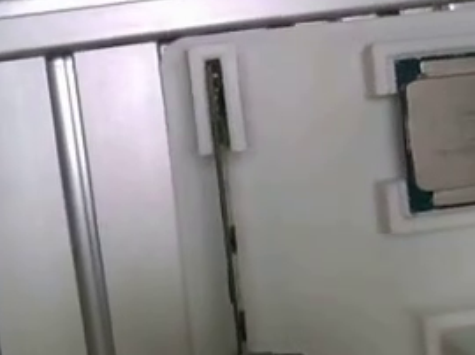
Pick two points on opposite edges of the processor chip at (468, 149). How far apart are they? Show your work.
True size ~ 5.1 cm
Edge pixels: (458, 56), (474, 204)
Apparent size = sqrt((474 - 458)**2 + (204 - 56)**2) = 149 px
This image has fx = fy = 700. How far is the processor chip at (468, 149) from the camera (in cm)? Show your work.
Distance from the camera = focal length * true size / apparent size = 700 * 5.1 / 149 = 24.0 cm
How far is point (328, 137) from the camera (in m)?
0.244
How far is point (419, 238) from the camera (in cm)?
24.4
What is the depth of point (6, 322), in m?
0.243
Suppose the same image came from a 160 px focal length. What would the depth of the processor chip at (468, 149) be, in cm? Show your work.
Distance from the camera = focal length * true size / apparent size = 160 * 5.1 / 149 = 5.5 cm
